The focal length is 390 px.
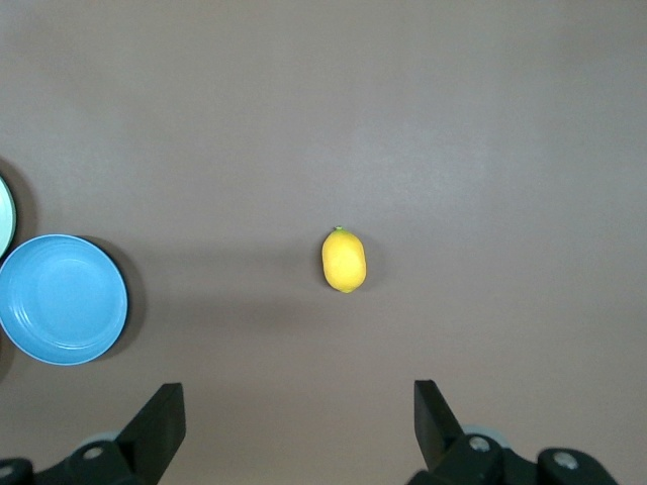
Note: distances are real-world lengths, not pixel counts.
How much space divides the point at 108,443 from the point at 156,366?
556 millimetres

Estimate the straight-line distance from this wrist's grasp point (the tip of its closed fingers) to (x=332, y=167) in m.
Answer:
0.440

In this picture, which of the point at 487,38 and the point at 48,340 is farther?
the point at 48,340

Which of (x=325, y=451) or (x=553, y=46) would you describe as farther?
(x=325, y=451)

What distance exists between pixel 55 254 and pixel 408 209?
1.753 feet

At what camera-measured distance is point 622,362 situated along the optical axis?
582 millimetres

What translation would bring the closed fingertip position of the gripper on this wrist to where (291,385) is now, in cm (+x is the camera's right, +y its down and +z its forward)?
(-4.2, 15.9, 43.9)

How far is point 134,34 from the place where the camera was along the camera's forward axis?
559 millimetres

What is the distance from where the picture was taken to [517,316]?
58.1 cm

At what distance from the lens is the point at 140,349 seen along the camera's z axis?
606mm

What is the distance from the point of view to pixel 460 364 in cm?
59.1

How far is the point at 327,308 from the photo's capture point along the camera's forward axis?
590mm

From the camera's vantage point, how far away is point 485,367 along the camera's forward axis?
0.590m

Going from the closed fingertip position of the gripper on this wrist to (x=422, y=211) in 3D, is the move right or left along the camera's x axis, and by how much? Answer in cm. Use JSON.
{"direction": "right", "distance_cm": 15.1}

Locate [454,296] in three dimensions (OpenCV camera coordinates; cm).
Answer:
(19.1, 7.8, 58.1)

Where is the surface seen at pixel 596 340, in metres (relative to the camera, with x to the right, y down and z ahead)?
(0.405, 0.144, 0.580)

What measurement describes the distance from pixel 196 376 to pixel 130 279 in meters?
0.181

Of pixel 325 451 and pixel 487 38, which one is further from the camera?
pixel 325 451

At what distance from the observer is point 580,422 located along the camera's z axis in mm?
593

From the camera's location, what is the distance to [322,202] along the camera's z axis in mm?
574

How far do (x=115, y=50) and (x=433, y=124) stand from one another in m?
0.472

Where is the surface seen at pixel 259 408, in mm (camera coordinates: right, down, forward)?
(-104, 257, 608)

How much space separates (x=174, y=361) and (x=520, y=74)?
0.664 metres

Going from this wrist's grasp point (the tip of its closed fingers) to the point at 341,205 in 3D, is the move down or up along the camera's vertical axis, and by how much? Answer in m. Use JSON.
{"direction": "up", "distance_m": 0.116}

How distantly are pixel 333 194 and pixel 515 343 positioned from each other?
0.352 metres
